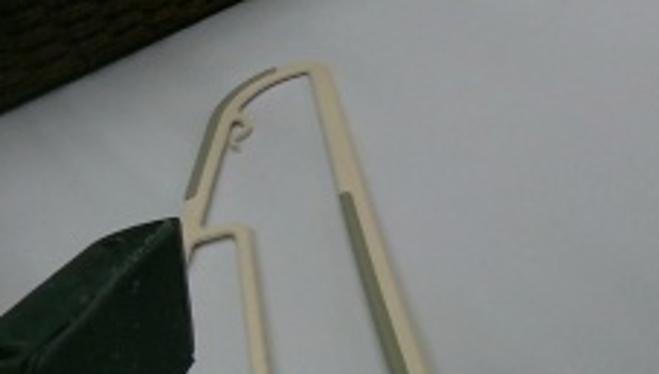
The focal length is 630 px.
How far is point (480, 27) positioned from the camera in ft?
1.296

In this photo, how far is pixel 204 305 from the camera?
0.874 ft

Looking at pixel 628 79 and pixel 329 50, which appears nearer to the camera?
pixel 628 79

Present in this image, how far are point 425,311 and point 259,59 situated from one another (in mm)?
233

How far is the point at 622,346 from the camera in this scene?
209mm

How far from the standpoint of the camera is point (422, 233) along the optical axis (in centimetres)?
27.2

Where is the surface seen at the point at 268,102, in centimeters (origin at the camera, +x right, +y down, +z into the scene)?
(-3.4, -4.9, 37.5)

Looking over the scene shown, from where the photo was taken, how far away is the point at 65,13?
1.347 feet

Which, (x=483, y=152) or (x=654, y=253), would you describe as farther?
(x=483, y=152)

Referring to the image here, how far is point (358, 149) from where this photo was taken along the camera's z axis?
325 millimetres

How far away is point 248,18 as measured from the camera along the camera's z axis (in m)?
0.462

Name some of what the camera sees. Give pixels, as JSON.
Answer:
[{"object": "hanger", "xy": [378, 305]}]

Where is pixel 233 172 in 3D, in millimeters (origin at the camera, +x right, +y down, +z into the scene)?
(-48, -7, 331)

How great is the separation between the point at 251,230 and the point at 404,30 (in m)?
0.188

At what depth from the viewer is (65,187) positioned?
0.349 m

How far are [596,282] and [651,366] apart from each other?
4.0 centimetres

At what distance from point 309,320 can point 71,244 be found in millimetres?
131
